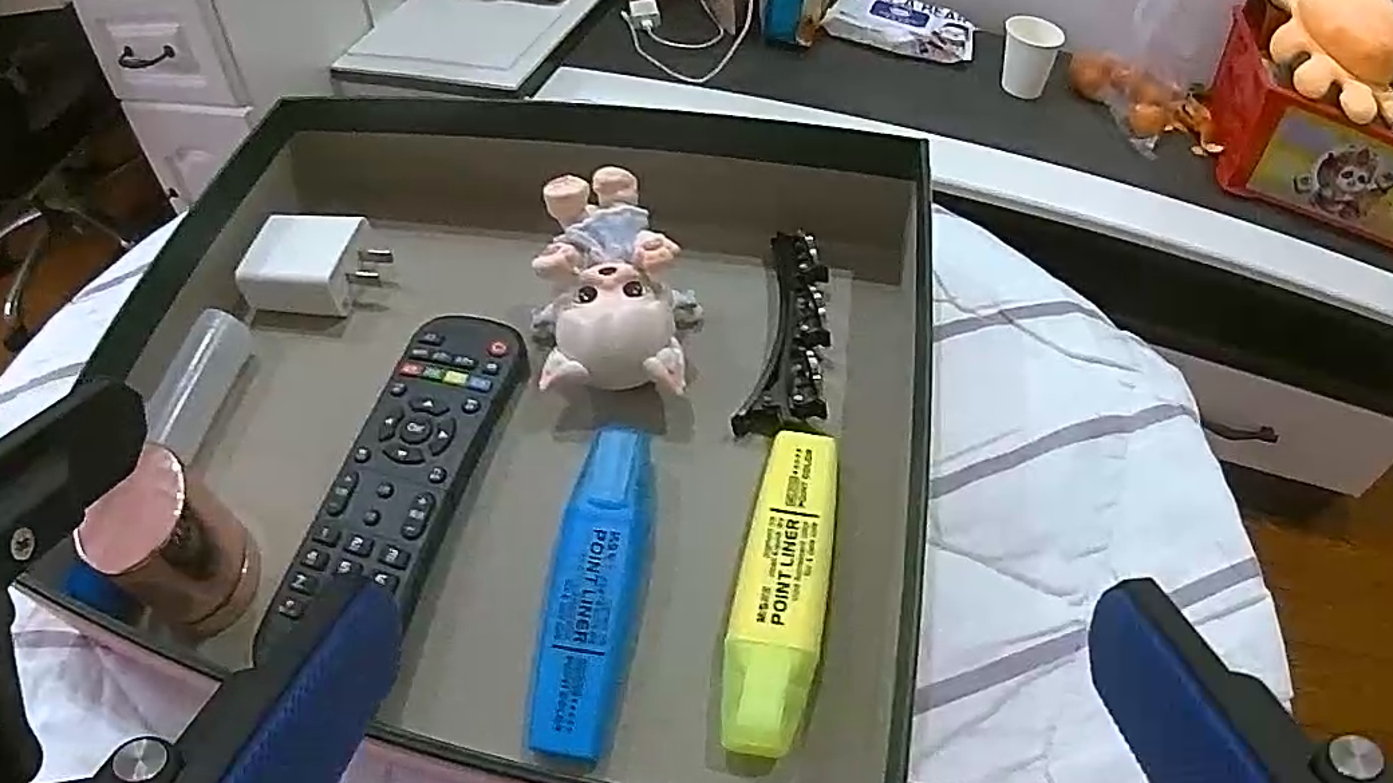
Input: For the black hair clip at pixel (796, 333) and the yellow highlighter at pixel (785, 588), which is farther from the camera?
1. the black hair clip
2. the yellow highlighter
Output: 1
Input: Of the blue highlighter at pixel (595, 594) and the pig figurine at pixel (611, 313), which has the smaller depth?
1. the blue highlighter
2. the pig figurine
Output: 1
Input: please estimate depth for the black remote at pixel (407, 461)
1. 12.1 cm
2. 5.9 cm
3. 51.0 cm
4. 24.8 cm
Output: 4
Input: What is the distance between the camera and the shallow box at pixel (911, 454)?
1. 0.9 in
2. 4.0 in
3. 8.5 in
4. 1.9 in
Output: 3
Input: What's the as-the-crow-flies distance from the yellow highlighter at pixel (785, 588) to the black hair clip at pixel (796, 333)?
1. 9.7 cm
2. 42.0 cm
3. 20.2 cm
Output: 1
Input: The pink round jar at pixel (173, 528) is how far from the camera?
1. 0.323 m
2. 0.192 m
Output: 2
